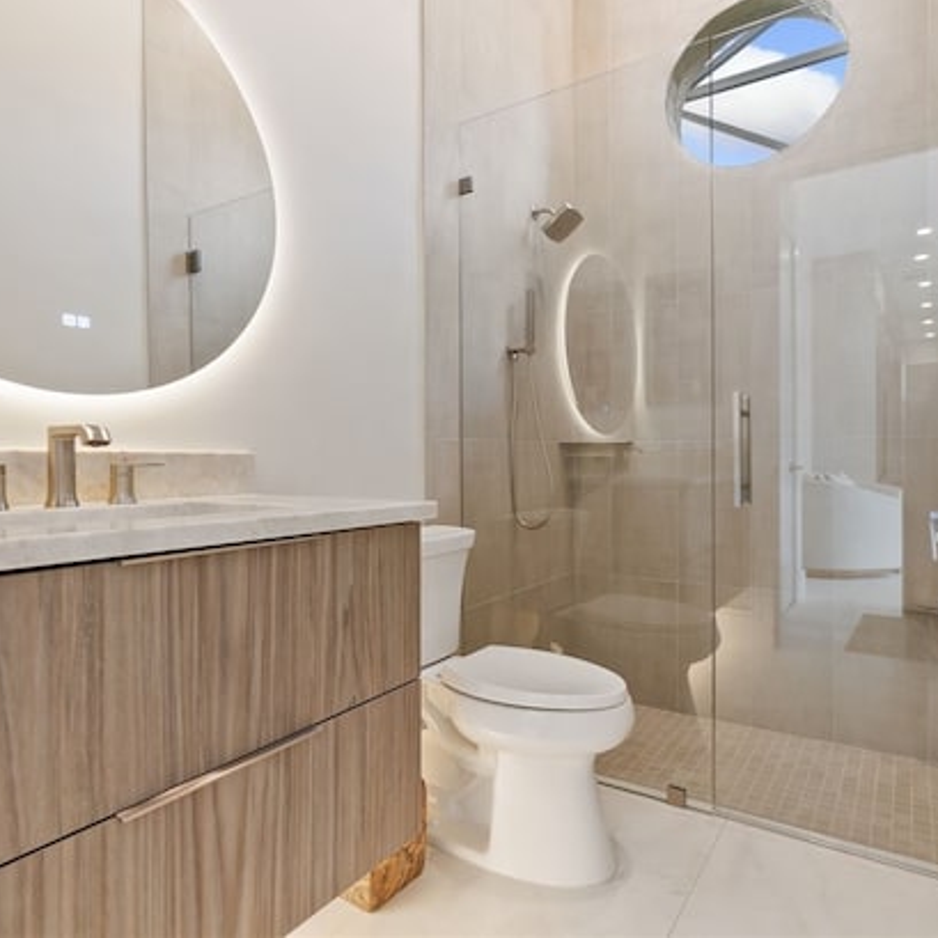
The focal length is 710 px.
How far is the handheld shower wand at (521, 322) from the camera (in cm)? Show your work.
Edge pixels: (527, 286), (524, 356)
Real size ≈ 24.1 cm
Apparent size = √((527 − 524)² + (356 − 286)²) = 70 px
Distance = focal length × real size ÷ apparent size = 710 × 24.1 ÷ 70 = 244.4 cm
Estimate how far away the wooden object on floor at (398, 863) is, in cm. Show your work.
Edge pixels: (425, 786), (344, 901)
Real size ≈ 29.8 cm
Apparent size = √((425 − 344)² + (901 − 786)²) = 141 px
Distance = focal length × real size ÷ apparent size = 710 × 29.8 ÷ 141 = 150.1 cm
